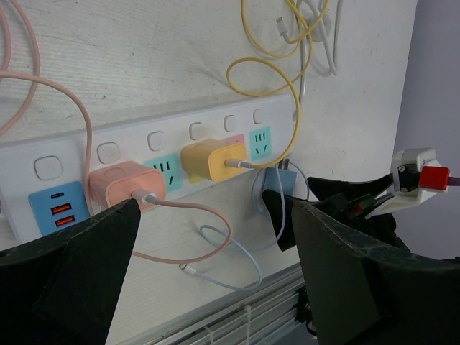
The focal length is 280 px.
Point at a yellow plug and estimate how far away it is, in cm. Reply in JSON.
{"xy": [203, 158], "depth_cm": 23.2}
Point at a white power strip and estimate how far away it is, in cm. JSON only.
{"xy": [42, 168], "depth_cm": 18.8}
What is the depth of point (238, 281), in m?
0.391
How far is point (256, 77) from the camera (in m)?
0.341
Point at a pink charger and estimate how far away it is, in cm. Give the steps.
Position in the image: (112, 183)
Endpoints: (90, 189), (163, 177)
Apparent span = √((163 - 90)² + (189 - 177)²) = 74 px
Physical span ≈ 5.2 cm
Depth = focal length × physical span / apparent span = 280 × 5.2 / 74 = 19.7 cm
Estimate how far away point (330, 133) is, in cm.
47.3
